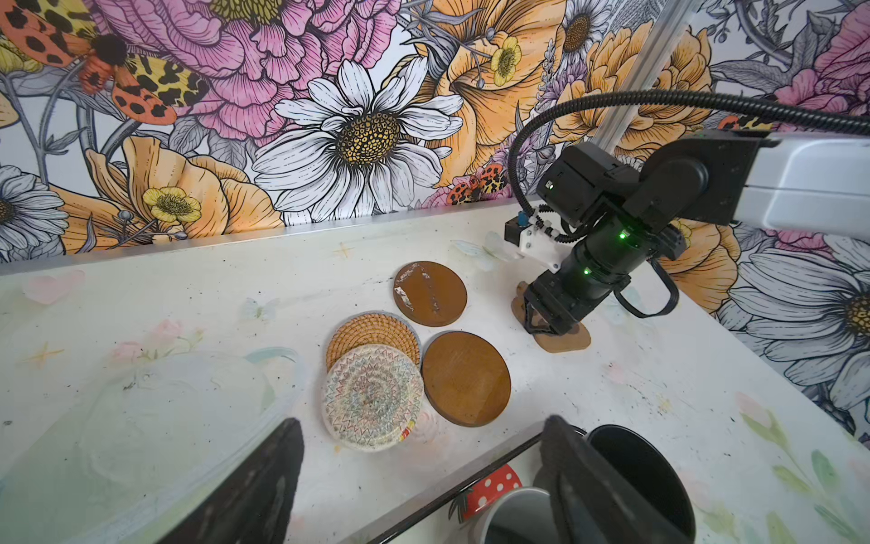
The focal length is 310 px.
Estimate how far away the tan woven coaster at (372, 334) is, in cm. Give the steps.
Physical size ≈ 10.5 cm
Edge pixels: (329, 341), (416, 337)
Size in pixels = √((416 − 329)² + (341 − 337)²) = 87 px
Distance from the camera = focal length × physical size / size in pixels = 310 × 10.5 / 87 = 37.4 cm
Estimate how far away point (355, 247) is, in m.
0.50
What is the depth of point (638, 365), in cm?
44.0
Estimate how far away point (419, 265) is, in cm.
48.0
